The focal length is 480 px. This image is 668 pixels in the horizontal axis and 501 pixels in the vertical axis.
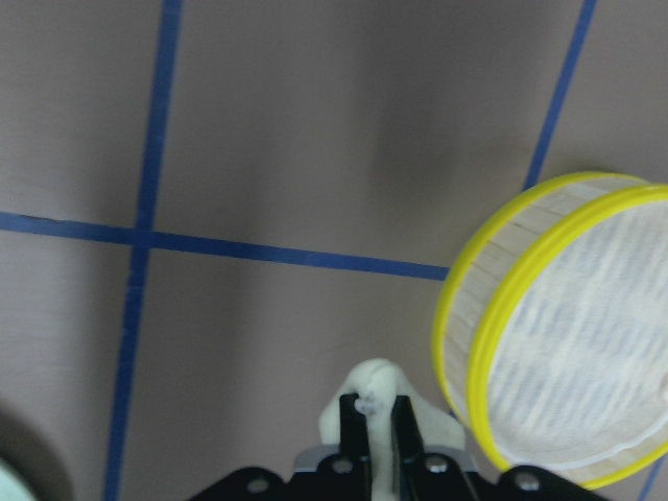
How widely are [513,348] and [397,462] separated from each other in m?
0.214

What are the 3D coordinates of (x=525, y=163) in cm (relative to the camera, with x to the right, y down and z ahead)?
(12.5, -5.8, 32.3)

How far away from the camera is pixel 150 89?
254mm

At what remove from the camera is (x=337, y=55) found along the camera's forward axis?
27.3 centimetres

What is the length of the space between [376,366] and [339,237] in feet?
0.480

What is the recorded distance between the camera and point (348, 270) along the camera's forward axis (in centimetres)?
31.5

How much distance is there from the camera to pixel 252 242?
0.963ft

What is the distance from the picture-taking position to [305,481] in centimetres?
11.1

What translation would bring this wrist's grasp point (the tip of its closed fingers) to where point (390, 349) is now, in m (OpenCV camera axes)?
(0.025, 0.012, 0.182)

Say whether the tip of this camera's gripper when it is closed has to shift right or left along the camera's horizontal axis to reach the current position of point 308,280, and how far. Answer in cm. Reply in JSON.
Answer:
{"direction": "left", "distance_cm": 3.1}

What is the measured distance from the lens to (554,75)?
0.309 meters

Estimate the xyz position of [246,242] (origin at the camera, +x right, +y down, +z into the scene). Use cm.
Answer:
(-5.6, -0.4, 29.3)

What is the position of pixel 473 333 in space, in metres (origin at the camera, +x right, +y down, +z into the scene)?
(0.081, 0.051, 0.292)

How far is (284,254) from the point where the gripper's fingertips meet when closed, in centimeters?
15.8

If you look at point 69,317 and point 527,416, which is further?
point 527,416

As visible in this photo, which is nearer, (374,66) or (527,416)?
(374,66)

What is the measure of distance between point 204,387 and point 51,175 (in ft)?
0.513

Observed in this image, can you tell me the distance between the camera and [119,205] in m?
0.268

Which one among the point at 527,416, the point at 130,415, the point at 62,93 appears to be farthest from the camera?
the point at 527,416

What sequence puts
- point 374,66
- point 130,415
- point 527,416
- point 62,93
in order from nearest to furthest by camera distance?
1. point 62,93
2. point 374,66
3. point 130,415
4. point 527,416

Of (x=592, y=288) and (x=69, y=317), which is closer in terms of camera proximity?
(x=69, y=317)

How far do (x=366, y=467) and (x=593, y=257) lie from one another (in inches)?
9.94

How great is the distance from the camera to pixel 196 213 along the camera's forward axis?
280mm

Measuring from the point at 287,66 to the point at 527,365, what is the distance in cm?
24.4

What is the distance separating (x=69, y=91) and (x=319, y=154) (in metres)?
0.135

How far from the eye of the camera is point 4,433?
290mm

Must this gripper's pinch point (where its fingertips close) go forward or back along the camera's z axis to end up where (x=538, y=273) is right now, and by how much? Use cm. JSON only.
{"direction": "forward", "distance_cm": 10.7}
